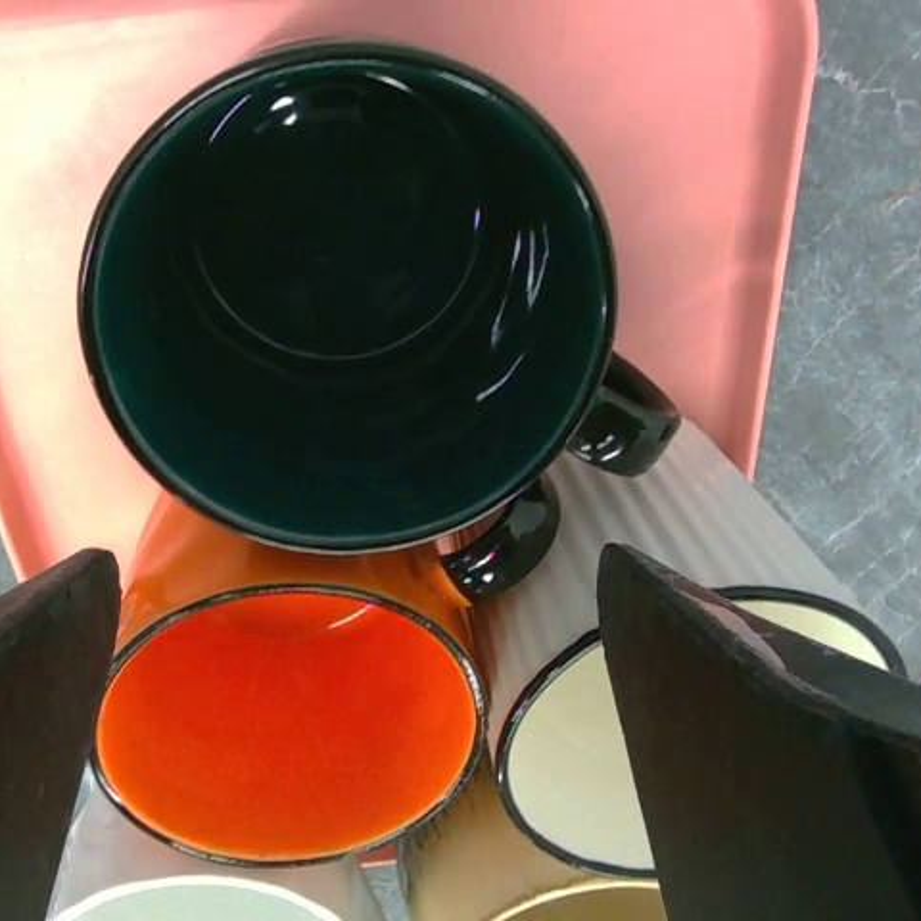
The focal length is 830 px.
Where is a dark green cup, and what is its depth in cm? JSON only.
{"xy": [348, 277], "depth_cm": 20.6}
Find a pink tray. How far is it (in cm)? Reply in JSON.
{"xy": [14, 87], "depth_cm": 19.0}
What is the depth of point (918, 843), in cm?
6.3
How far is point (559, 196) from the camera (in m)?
0.136
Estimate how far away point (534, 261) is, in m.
0.165
